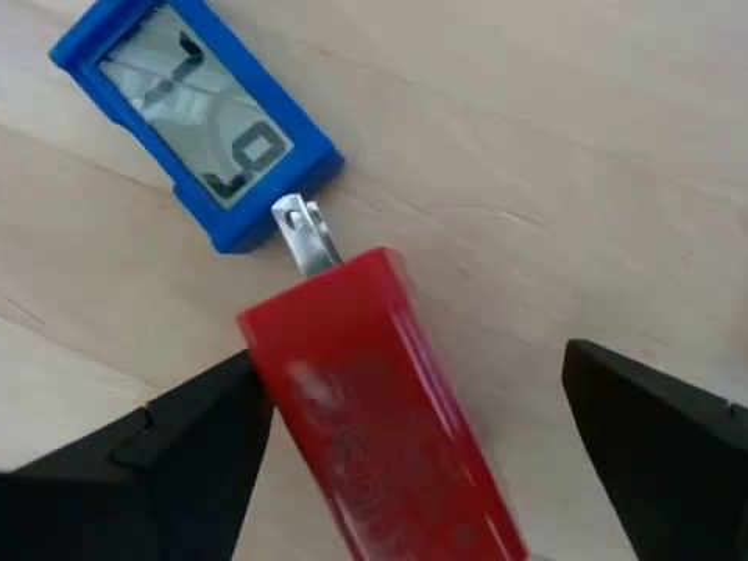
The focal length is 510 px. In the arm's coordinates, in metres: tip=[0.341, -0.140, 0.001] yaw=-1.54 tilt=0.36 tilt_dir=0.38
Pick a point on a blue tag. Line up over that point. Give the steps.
Blue tag: at (192, 116)
Where the gripper would land: (428, 364)
Gap right in the picture ~ -0.056 m
Gap up in the picture ~ 0.057 m
Picture right, in the arm's axes = (cos(yaw), sin(yaw)) = (cos(-1.54), sin(-1.54)) = (0.031, -1.000)
Picture up, in the arm's axes = (-sin(yaw), cos(yaw)) = (1.000, 0.031)
Move = gap right * picture right + gap up * picture up = -0.056 * (0.031, -1.000) + 0.057 * (1.000, 0.031) = (0.055, 0.058) m
Goal = tip + move = (0.341, -0.140) + (0.055, 0.058) = (0.396, -0.082) m
Distance to move = sqrt(0.055**2 + 0.058**2) = 0.080 m
Lined up before moving (within 0.02 m)? 0.080 >= 0.02, so no
